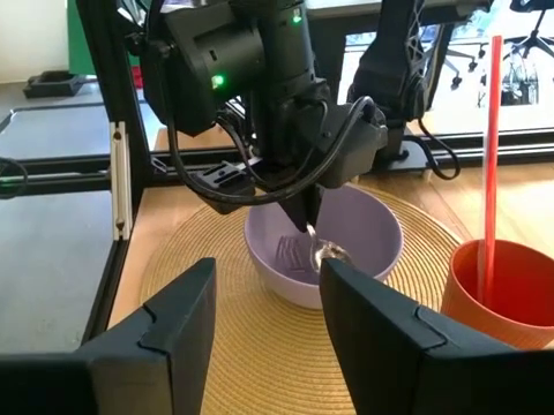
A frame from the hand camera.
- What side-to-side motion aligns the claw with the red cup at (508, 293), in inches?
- right: 8.0 inches
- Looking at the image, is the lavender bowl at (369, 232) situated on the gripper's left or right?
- right
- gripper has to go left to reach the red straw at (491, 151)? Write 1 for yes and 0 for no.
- 0
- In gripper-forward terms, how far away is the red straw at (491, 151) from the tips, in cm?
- around 17.8 centimetres
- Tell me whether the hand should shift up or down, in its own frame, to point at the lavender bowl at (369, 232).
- down
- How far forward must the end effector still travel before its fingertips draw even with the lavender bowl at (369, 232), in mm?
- around 256 millimetres
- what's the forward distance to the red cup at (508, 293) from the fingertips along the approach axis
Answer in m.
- around 0.154 metres
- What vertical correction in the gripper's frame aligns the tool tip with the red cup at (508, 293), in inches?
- down: 4.3 inches
